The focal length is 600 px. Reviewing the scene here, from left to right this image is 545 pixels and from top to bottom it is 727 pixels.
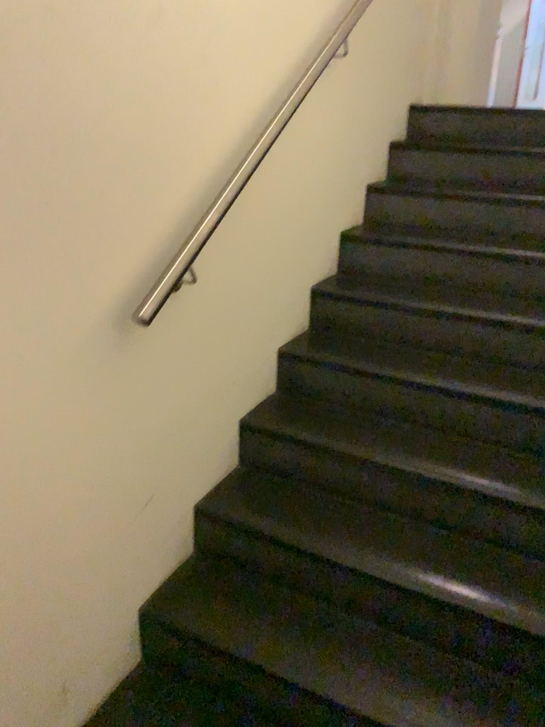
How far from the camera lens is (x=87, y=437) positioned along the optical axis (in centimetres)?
131

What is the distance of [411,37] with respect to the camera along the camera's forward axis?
2.75 metres

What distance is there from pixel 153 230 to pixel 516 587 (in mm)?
1244

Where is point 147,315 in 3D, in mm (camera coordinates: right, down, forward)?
(-275, -90, 1341)

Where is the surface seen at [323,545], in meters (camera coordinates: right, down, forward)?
(0.14, 0.52, 1.67)

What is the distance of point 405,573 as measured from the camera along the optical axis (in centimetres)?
156

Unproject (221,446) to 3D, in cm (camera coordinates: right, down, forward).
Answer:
(-16, 28, 189)

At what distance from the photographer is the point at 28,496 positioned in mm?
1182

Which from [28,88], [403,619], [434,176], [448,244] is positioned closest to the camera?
[28,88]

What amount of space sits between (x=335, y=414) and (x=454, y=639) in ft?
2.49

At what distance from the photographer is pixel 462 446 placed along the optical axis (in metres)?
1.81

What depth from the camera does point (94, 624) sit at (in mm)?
1471

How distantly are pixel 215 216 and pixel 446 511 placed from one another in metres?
1.05

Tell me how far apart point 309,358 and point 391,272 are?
1.67 feet

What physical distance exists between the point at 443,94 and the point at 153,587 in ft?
8.94

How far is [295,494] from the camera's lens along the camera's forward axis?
1.86 m

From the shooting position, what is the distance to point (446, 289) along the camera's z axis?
7.18ft

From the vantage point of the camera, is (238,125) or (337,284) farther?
(337,284)

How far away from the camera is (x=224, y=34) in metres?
1.44

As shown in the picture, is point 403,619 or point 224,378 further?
point 224,378

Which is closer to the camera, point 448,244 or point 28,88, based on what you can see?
point 28,88

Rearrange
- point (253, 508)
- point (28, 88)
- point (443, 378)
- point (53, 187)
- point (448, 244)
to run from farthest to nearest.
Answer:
point (448, 244), point (443, 378), point (253, 508), point (53, 187), point (28, 88)

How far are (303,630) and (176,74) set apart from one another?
1.38 m
